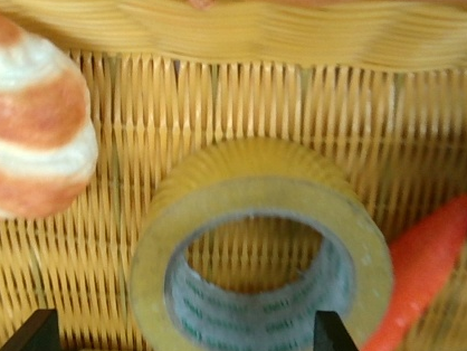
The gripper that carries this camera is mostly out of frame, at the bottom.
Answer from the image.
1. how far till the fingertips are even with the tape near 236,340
4.6 centimetres
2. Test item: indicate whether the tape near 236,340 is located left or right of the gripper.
Right
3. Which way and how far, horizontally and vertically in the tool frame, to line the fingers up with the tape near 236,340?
2.1 centimetres right / 2.4 centimetres down
